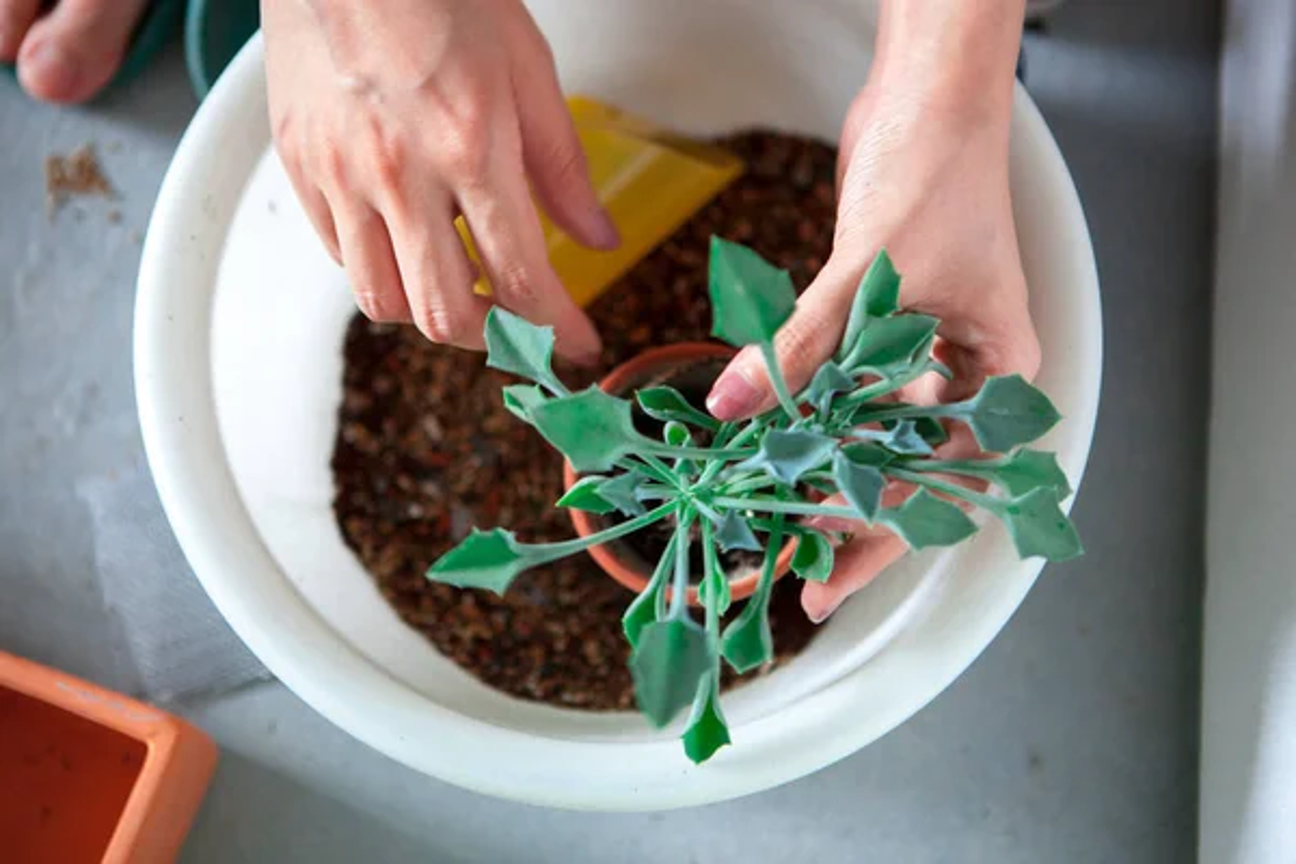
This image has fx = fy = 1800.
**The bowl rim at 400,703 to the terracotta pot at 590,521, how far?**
3.9 inches

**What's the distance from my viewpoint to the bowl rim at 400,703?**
22.6 inches

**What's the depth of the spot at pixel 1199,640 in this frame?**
28.7 inches

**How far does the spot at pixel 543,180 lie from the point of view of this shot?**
23.8 inches

